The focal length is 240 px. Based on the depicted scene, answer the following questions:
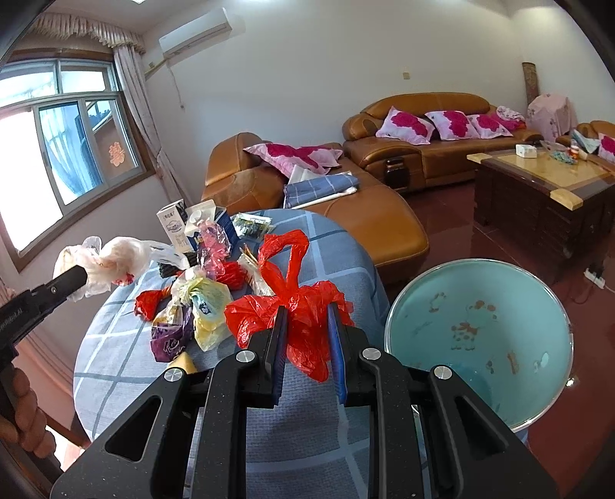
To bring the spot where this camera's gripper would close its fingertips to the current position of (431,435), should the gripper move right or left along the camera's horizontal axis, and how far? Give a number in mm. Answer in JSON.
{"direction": "right", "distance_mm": 37}

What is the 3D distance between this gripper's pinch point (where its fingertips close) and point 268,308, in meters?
0.02

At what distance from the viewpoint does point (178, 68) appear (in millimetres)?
1825

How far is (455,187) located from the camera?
1729 millimetres

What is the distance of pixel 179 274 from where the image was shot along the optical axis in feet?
1.13

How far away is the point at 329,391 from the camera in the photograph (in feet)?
0.58

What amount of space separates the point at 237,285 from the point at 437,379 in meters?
0.31

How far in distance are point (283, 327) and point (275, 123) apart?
2639 millimetres

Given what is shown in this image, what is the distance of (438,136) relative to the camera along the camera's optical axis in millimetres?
1844

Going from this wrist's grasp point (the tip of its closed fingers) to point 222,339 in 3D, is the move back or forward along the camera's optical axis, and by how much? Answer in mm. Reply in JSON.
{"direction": "forward", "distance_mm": 120}

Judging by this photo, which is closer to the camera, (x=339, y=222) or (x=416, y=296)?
(x=416, y=296)

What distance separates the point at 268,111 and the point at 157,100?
1390mm

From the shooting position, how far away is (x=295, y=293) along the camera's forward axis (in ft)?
0.41

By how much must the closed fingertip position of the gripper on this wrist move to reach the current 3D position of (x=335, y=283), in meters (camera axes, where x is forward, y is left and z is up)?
(0.148, -0.036, -0.001)

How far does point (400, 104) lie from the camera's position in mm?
1945

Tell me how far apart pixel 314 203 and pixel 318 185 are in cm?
15.9

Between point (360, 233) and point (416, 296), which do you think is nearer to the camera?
point (416, 296)

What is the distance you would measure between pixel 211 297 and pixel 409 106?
256.2cm

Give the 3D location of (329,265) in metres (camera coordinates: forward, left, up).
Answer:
(0.310, -0.033, -0.018)

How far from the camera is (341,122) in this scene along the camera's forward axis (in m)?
2.32

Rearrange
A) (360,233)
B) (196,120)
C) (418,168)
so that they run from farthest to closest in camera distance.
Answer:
(196,120) > (418,168) > (360,233)

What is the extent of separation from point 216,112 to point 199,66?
2.174ft

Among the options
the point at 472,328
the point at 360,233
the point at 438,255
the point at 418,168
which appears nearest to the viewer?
the point at 472,328

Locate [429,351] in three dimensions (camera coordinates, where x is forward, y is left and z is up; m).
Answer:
(0.314, -0.198, -0.156)

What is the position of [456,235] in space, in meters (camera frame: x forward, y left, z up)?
(1.237, -0.930, 0.101)

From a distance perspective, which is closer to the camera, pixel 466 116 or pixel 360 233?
pixel 360 233

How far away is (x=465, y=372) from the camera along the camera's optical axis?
1.003 ft
